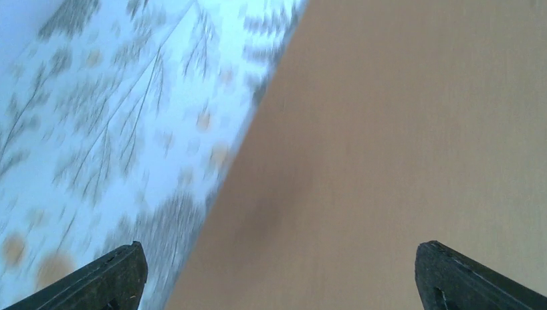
3D distance between pixel (x=539, y=190) and pixel (x=212, y=196) ... 17.7cm
pixel (x=459, y=240) to pixel (x=189, y=41) dist ... 19.8cm
Euclidean distance pixel (x=2, y=230) to pixel (x=383, y=93) ... 27.2cm
pixel (x=383, y=93) depth value ... 16.5cm
distant one of pixel (x=189, y=41), pixel (x=459, y=240) ... pixel (x=189, y=41)
measured depth of pixel (x=539, y=190) ... 14.7cm
pixel (x=449, y=166)/pixel (x=2, y=230) farther from lens ... pixel (x=2, y=230)
pixel (x=212, y=196) z distance from camera ... 17.8cm
